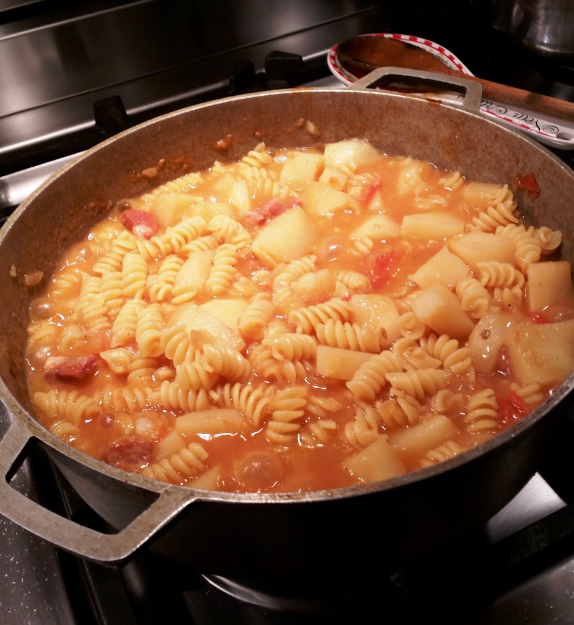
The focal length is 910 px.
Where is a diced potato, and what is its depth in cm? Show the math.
Location: (205, 326)
Edge pixels: (173, 310), (244, 344)
Size in pixels = sqrt((244 - 173)^2 + (344 - 310)^2) = 79 px
Physical size: about 4.6 cm
Distance = focal length * physical size / size in pixels = 910 * 4.6 / 79 = 53.0 cm
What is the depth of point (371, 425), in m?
0.472
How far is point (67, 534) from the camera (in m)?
0.377
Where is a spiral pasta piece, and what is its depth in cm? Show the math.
Location: (351, 336)
Edge pixels: (315, 330), (388, 342)
Size in pixels = sqrt((388 - 315)^2 + (342 - 330)^2) = 74 px
Physical size: about 4.1 cm
Distance = focal length * physical size / size in pixels = 910 * 4.1 / 74 = 50.4 cm
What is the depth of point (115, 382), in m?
0.522
